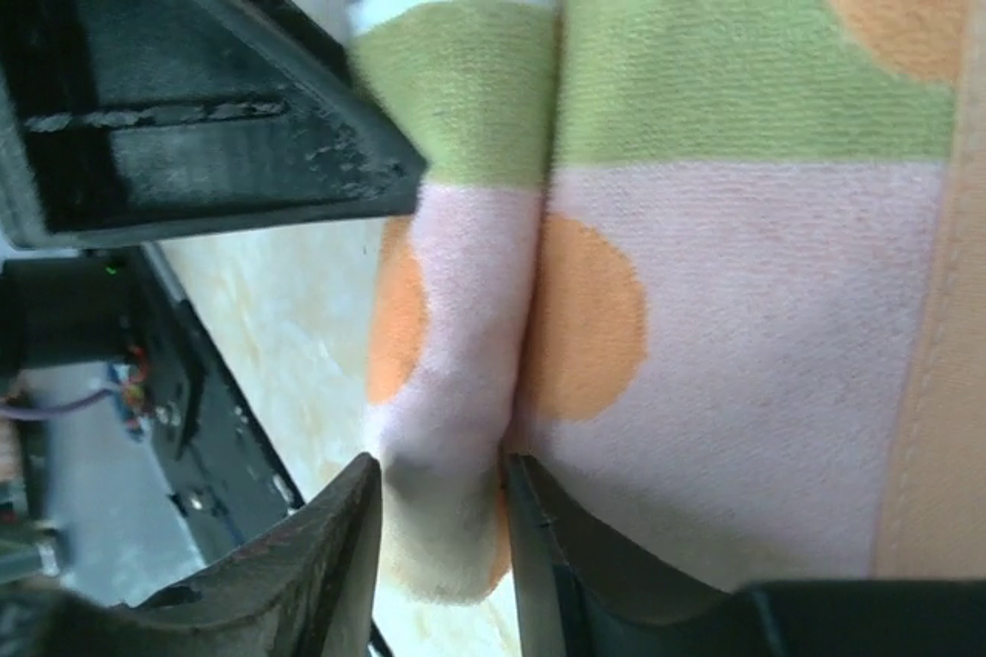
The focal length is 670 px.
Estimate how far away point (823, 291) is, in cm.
9.8
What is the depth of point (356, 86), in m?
0.14
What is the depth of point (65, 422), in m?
0.61
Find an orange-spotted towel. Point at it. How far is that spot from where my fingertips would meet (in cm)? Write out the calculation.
Where the fingertips would meet: pixel (448, 465), depth: about 14.9 cm
Orange-spotted towel: pixel (654, 265), depth: about 11.7 cm
Forward = object depth - fingertip depth = 11.7 - 14.9 = -3.2 cm
Right of the fingertips: about 3.7 cm
Down from the fingertips: about -4.0 cm
Straight-line distance = sqrt(forward^2 + right^2 + down^2) = sqrt((-3.2)^2 + 3.7^2 + (-4.0)^2) = 6.3 cm
